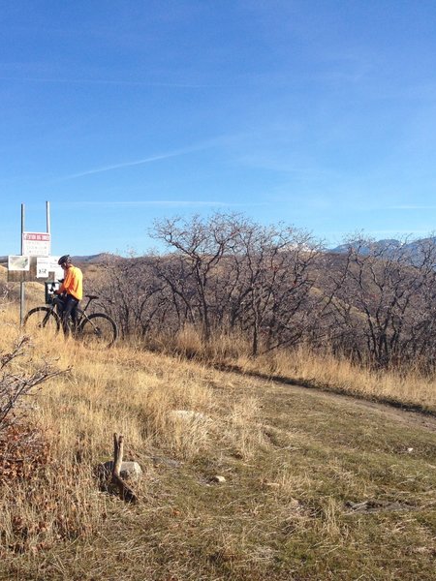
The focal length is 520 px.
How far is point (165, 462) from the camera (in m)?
4.516
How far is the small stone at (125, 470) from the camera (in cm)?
397.3
